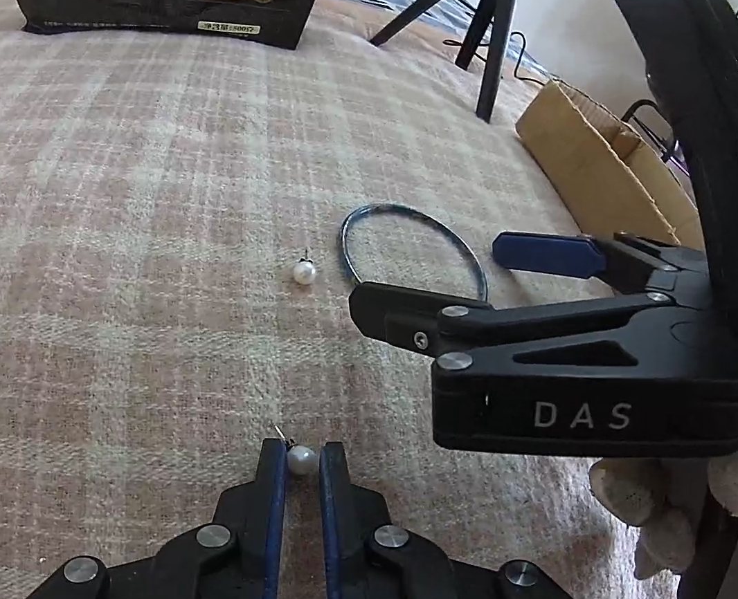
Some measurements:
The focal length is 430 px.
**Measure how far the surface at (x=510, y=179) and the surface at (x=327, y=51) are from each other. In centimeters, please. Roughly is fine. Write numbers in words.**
seventeen centimetres

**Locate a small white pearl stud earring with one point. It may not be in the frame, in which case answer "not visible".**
(x=301, y=461)

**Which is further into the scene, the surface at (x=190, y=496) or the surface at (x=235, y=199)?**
the surface at (x=235, y=199)

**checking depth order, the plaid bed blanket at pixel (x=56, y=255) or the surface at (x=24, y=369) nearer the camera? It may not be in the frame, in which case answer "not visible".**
the surface at (x=24, y=369)

